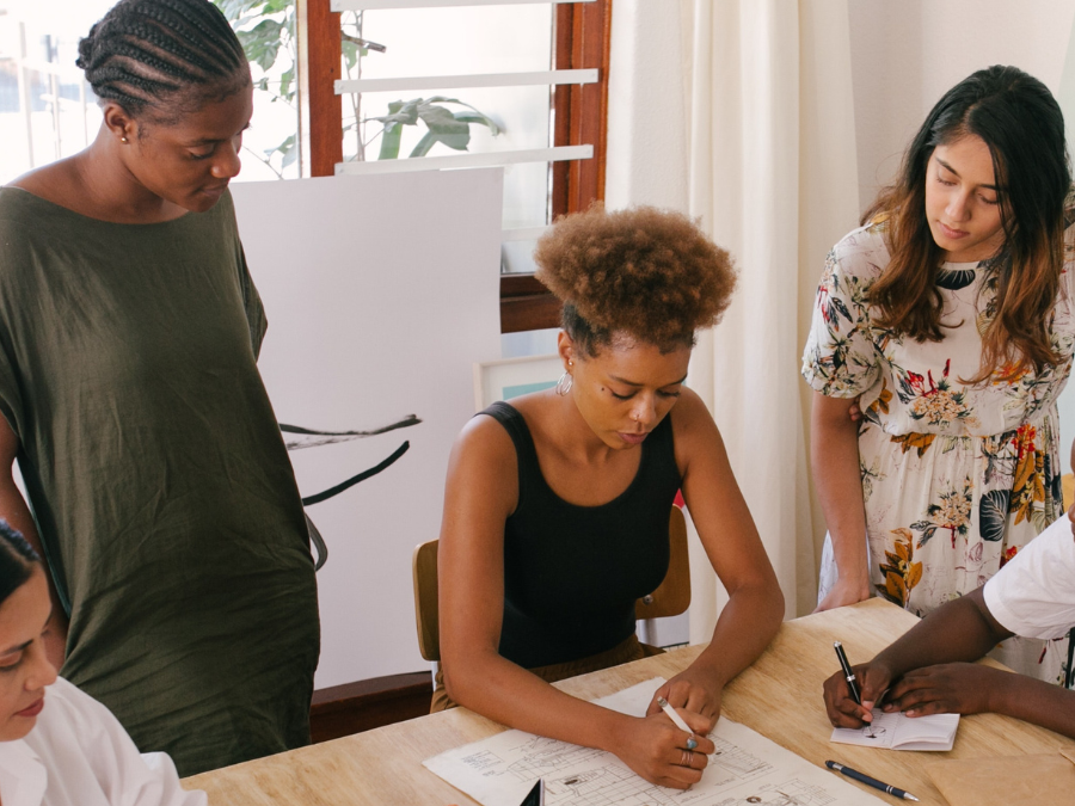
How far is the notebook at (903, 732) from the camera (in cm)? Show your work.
Edge pixels: (833, 730), (955, 738)
Actual size across the view: about 15.4 cm
Apparent size = sqrt((955 - 833)^2 + (738 - 730)^2) = 122 px
Focal length: about 1180 px
Depth = focal length * actual size / apparent size = 1180 * 15.4 / 122 = 149.0 cm
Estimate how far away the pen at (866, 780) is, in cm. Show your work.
Edge pixels: (825, 762), (917, 801)
Actual size across the view: about 11.6 cm
Apparent size = sqrt((917 - 825)^2 + (801 - 762)^2) = 100 px
Depth = focal length * actual size / apparent size = 1180 * 11.6 / 100 = 136.9 cm
